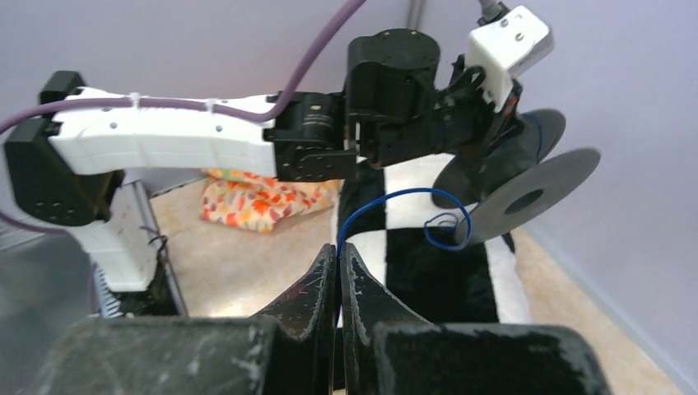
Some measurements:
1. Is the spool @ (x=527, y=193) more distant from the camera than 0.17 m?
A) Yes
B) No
A
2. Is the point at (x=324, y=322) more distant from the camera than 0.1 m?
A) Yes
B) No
B
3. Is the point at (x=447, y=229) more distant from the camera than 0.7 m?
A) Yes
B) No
B
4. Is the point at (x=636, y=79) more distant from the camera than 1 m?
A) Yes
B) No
B
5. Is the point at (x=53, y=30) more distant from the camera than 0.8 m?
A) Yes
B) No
B
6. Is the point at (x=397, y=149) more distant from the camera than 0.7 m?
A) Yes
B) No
B
